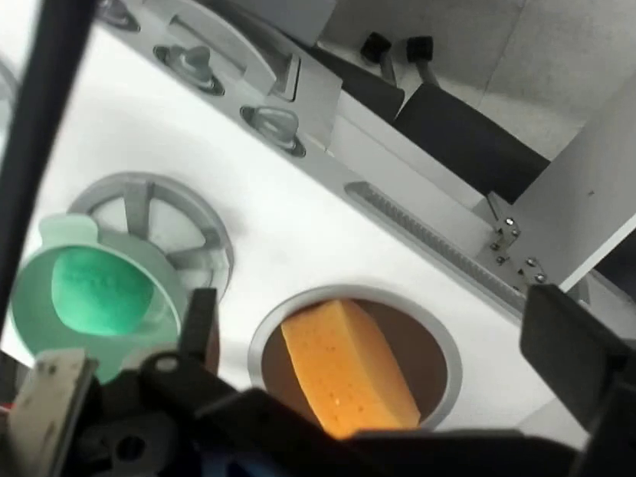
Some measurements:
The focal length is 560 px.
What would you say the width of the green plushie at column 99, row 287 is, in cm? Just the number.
6.2
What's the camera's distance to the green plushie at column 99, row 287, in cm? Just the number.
33.8
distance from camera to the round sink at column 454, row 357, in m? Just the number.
0.418
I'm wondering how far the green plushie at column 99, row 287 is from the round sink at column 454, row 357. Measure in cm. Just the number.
25.9
